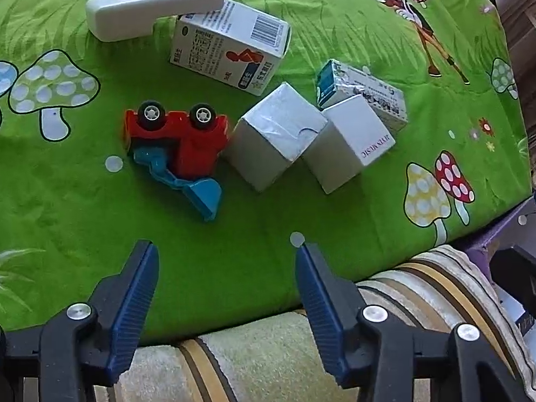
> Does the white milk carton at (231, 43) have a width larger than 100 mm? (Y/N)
N
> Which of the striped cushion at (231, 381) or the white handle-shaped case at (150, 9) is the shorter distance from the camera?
striped cushion
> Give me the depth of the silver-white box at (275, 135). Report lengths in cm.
16.1
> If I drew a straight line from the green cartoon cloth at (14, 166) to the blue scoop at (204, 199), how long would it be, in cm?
10.6
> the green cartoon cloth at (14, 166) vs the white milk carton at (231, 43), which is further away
white milk carton
